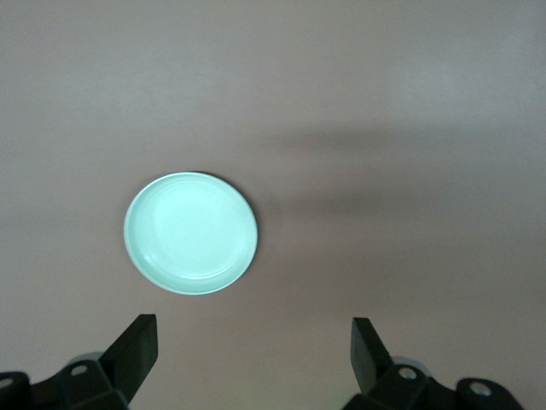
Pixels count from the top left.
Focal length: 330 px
- For alignment with the mint plate @ 189,231, what lateral step should the arm take? Reply in plain English.
- Lining my fingers up with the mint plate @ 189,231 takes a sideways move of 12.7 centimetres to the left.
- What's the z-distance of the mint plate @ 189,231 from the camera? Reply in plain English.
- Seen from the camera, the mint plate @ 189,231 lies at a depth of 52.5 centimetres.
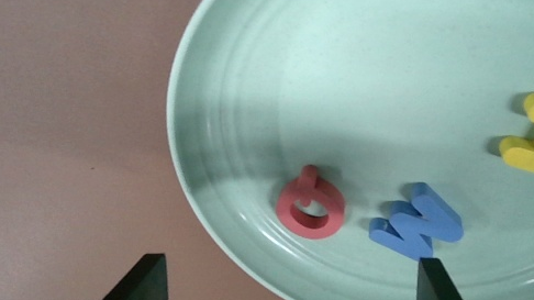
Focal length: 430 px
- For alignment with the mint plate @ 404,14, what lateral step should the arm take? Reply in plain English.
- Lining my fingers up with the mint plate @ 404,14 takes a sideways move of 4.1 centimetres to the right.
- What's the z-distance of the blue letter @ 418,222 from the camera? Reply in plain English.
- Seen from the camera, the blue letter @ 418,222 lies at a depth of 19.2 centimetres.
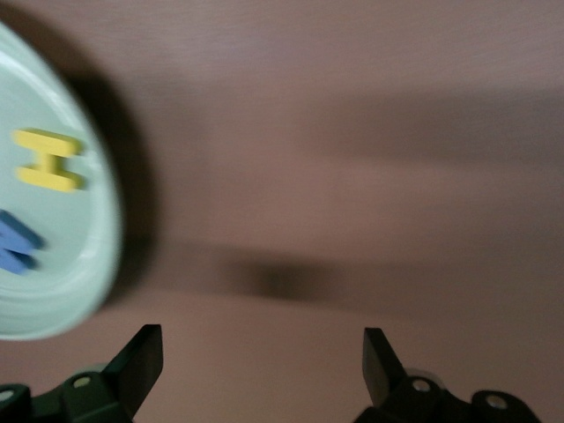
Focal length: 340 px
- For alignment with the yellow h-shaped letter @ 50,159, what lateral step should the arm take? Reply in plain English.
- Lining my fingers up with the yellow h-shaped letter @ 50,159 takes a sideways move of 11.5 centimetres to the left.
- What's the z-distance of the yellow h-shaped letter @ 50,159 from the camera? Reply in plain English.
- Seen from the camera, the yellow h-shaped letter @ 50,159 lies at a depth of 18.1 centimetres.
